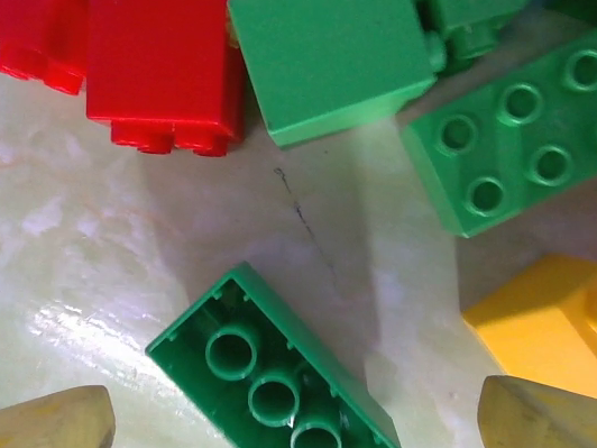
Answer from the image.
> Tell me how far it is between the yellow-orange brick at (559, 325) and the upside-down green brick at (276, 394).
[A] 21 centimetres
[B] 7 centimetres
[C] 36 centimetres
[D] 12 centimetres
[B]
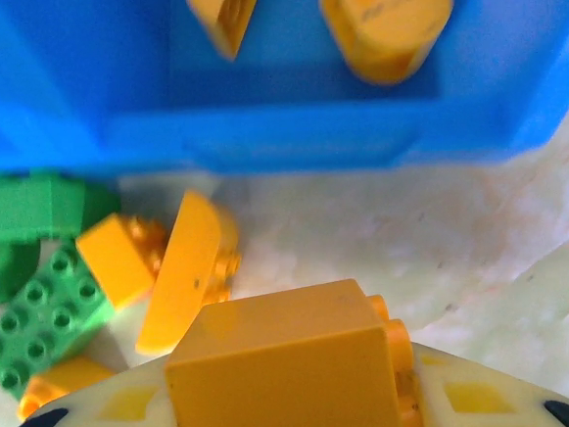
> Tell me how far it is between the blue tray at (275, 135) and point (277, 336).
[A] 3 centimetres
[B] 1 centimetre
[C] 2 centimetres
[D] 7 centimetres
[D]
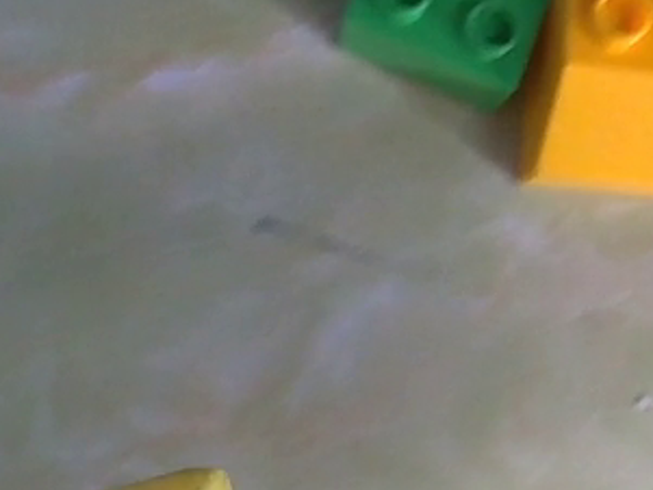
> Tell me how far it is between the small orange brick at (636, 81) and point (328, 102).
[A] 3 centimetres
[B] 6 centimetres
[B]
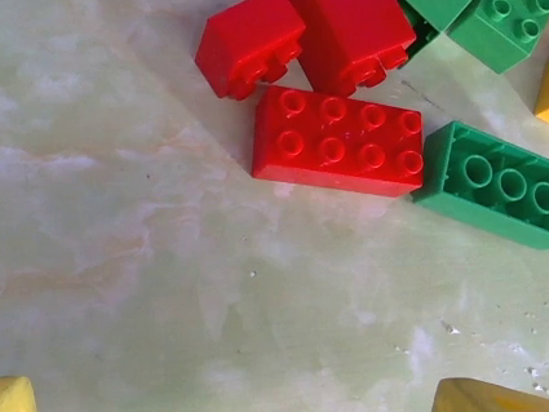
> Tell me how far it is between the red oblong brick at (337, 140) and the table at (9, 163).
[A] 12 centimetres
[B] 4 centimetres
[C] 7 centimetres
[A]
